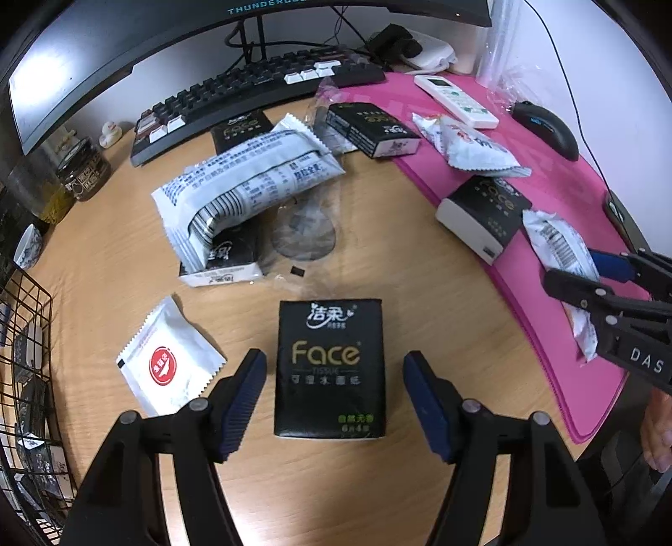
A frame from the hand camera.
Operator: Can you tell if the black Face tissue pack at (330,370) is closer to the camera than the wooden counter at (420,294)? Yes or no?
Robot: yes
Operator: At what distance from the camera does pixel (303,70) appear? (Unit: centimetres)
Robot: 22.1 centimeters
Operator: Could you estimate how far pixel (552,300) is from the camera? (Unit: centimetres)
Robot: 12.9 centimeters
Operator: What distance separates pixel (213,427) from the camera? (Unit: centimetres)
Robot: 6.5 centimeters
